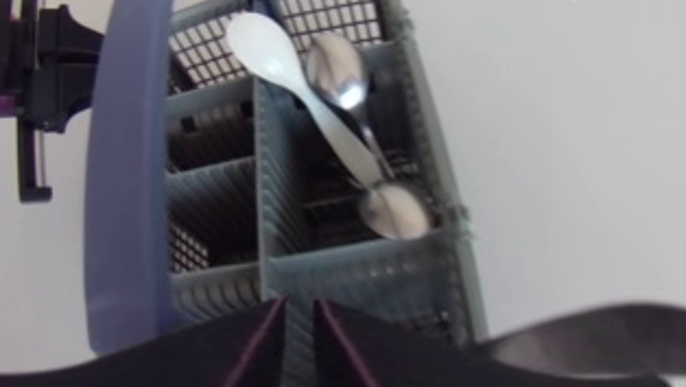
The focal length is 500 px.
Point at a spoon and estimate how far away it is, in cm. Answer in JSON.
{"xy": [261, 42], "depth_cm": 22.9}
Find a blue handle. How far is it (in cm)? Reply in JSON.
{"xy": [123, 202], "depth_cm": 9.5}
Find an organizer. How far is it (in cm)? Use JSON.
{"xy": [274, 239], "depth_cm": 20.0}
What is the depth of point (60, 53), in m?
0.26
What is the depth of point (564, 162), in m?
0.29
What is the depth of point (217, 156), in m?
0.28
